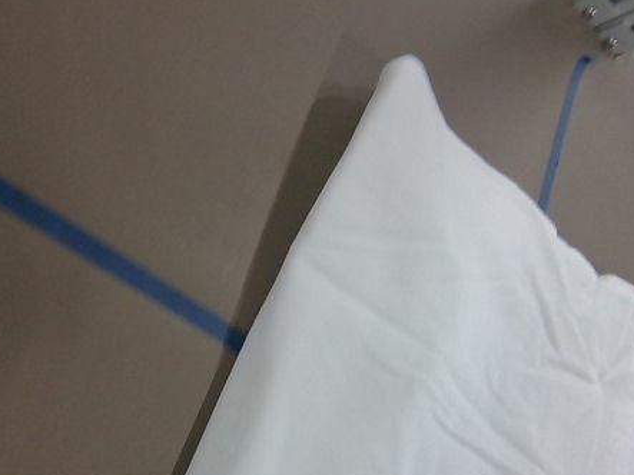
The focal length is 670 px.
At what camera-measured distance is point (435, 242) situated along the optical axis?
37.4 centimetres

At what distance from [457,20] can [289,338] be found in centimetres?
24.3

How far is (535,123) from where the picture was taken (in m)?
0.465

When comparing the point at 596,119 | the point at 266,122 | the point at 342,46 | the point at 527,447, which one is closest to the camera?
the point at 266,122

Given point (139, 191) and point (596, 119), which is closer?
point (139, 191)

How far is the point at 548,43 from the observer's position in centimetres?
49.5

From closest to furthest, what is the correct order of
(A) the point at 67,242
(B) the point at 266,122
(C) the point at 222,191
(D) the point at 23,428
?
1. (D) the point at 23,428
2. (A) the point at 67,242
3. (C) the point at 222,191
4. (B) the point at 266,122

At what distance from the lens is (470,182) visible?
1.325 feet

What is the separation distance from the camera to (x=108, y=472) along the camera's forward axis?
234mm

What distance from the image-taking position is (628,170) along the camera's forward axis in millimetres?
543

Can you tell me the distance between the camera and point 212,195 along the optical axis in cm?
28.5

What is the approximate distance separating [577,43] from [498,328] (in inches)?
9.94

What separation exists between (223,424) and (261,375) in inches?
1.10

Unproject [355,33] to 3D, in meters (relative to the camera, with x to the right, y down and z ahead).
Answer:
(0.020, -0.109, 0.363)

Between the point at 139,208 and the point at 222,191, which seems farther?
the point at 222,191

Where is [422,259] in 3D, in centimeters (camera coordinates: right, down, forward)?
(5.7, 1.2, 36.5)

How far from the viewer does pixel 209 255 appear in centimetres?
27.9

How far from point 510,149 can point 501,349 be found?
0.130 meters

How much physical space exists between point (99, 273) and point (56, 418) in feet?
0.179

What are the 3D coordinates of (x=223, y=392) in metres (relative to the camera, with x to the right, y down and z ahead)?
(-0.038, 0.063, 0.265)

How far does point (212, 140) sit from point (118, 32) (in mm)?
58

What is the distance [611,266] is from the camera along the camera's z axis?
0.498 meters

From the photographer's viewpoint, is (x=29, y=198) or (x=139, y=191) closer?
(x=29, y=198)
